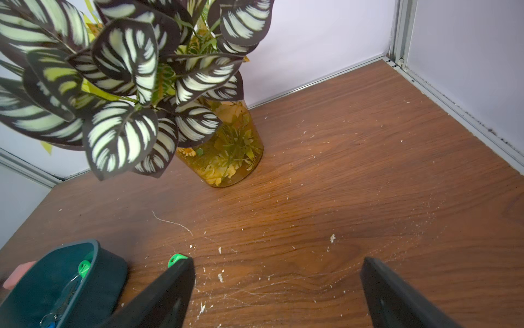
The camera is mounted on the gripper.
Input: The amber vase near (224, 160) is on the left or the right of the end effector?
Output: left
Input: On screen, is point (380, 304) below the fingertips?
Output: yes
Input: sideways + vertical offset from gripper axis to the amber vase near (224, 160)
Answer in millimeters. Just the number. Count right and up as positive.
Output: -84, -48
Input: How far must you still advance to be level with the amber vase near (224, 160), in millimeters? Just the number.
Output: 228
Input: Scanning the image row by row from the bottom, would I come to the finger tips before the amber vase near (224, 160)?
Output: yes
